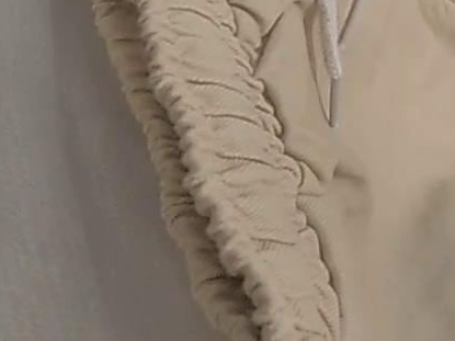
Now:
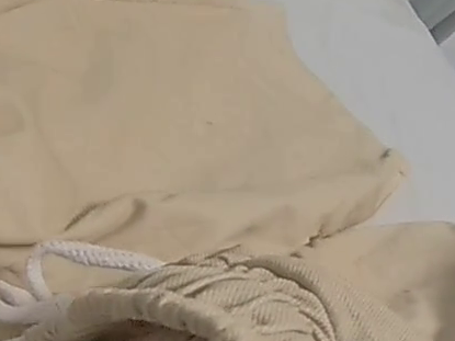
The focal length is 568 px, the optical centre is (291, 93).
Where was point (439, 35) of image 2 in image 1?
out of view
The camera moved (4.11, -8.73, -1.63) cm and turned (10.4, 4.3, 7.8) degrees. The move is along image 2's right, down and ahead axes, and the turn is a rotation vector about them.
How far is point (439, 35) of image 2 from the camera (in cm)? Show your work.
Match in image 1: out of view, so can't triangulate
Depth by eye ≈ 236.6 cm
